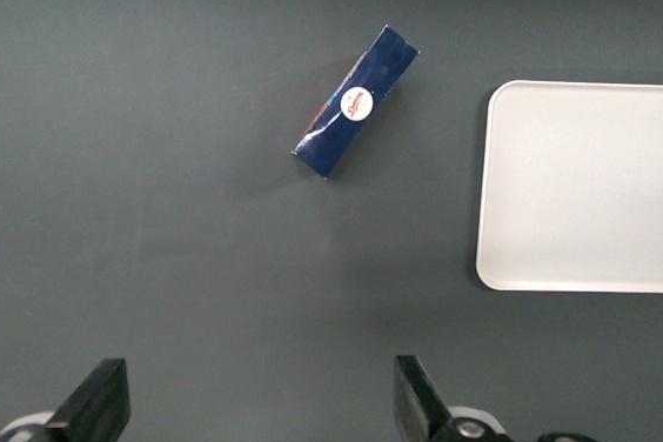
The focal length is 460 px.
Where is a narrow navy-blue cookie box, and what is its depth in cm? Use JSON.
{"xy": [356, 116], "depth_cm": 44.7}
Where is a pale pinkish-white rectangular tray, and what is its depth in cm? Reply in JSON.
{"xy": [571, 186], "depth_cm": 58.0}
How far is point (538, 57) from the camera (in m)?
0.561
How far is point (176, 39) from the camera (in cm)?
54.7
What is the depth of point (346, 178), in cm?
57.2
